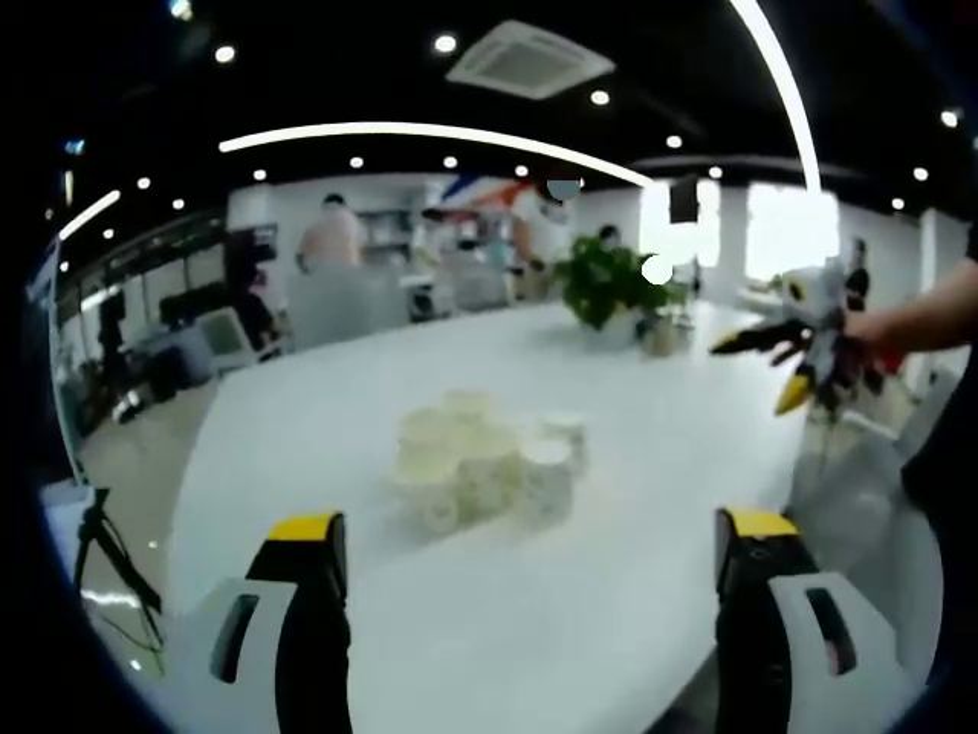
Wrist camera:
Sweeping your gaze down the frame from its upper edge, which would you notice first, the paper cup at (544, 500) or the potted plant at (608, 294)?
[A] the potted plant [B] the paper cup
A
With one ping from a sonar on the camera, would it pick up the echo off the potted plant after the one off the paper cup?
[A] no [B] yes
B
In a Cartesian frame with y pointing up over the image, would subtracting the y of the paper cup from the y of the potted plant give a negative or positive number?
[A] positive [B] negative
A
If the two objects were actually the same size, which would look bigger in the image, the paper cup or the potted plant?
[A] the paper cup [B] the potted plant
A
